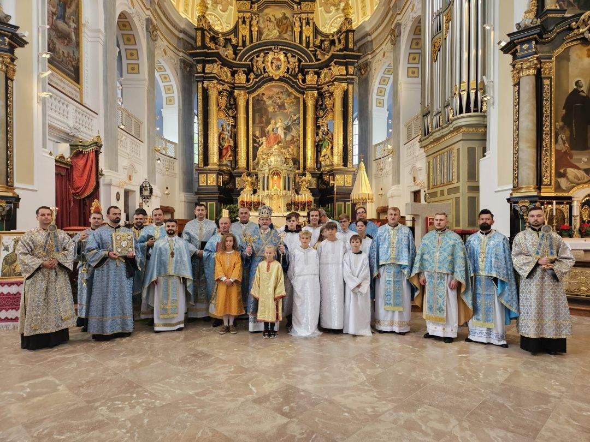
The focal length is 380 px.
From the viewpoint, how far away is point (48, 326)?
4.84 m

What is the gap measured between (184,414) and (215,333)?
7.96 ft

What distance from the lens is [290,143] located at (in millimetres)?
20859

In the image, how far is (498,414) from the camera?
3.15 metres

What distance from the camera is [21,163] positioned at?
25.4 ft

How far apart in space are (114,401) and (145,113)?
47.2 ft

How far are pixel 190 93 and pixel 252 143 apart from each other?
13.7 feet

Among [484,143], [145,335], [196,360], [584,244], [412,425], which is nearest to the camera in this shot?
[412,425]

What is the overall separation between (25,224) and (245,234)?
4.92 metres

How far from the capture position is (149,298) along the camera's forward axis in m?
5.81

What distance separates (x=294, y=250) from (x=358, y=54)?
56.0 ft

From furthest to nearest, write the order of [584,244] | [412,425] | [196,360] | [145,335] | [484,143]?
[484,143] > [584,244] > [145,335] > [196,360] > [412,425]

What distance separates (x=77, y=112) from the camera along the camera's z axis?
10.5m

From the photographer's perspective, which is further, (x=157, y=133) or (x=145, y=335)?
(x=157, y=133)

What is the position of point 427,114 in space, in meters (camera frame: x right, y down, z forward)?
(4.25, -3.41, 12.34)

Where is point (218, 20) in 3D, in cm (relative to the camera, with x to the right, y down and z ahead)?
(-433, -1140, 2184)

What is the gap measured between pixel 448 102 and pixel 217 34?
14.0 meters

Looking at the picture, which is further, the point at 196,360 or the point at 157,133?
the point at 157,133

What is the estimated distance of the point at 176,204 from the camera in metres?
19.2

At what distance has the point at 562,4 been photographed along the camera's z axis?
788 cm

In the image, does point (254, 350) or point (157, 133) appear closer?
point (254, 350)

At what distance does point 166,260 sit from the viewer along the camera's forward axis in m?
5.76

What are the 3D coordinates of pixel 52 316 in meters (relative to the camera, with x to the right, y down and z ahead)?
(-3.09, 1.22, 4.91)
